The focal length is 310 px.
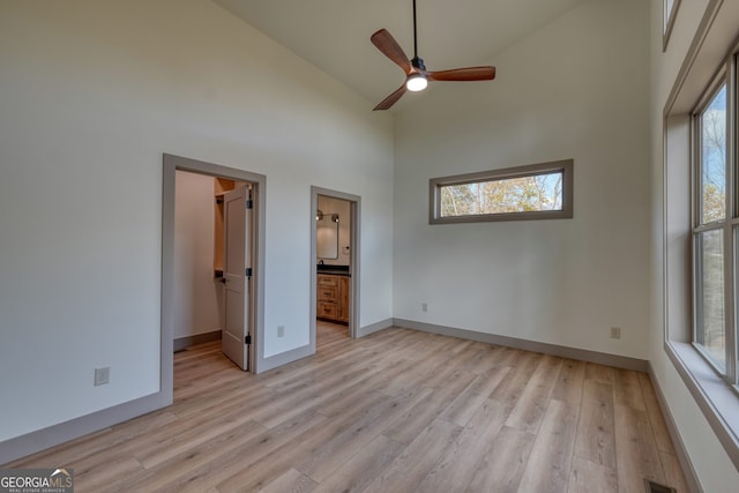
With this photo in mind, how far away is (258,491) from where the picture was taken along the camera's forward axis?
1.72m

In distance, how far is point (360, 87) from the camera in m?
4.61

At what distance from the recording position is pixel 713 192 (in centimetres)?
195

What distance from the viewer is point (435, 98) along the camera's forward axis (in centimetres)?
496

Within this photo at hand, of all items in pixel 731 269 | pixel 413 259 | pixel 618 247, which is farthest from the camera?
pixel 413 259

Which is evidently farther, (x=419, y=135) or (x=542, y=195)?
(x=419, y=135)

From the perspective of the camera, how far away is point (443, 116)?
489 cm

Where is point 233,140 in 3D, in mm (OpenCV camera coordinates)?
(-1373, -1075, 3150)

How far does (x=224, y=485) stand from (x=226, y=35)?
12.3ft

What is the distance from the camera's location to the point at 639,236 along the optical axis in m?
3.45

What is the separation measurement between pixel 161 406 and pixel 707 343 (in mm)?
4054

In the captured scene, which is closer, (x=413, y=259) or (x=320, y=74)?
(x=320, y=74)

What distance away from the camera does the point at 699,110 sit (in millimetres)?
2164

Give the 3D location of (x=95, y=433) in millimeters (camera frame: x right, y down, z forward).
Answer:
(-1981, 1351, 2250)

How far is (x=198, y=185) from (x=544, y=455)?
480cm

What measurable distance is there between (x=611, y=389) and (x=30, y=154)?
503 cm

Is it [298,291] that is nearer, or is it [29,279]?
[29,279]

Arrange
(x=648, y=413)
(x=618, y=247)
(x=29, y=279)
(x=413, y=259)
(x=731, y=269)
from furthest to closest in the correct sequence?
1. (x=413, y=259)
2. (x=618, y=247)
3. (x=648, y=413)
4. (x=29, y=279)
5. (x=731, y=269)

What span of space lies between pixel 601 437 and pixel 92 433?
3.66 m

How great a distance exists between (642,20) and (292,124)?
13.3 feet

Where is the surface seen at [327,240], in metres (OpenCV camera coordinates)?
(-0.92, -0.13, 6.77)

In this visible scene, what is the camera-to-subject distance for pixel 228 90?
3104 millimetres

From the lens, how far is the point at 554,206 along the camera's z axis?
13.2 ft
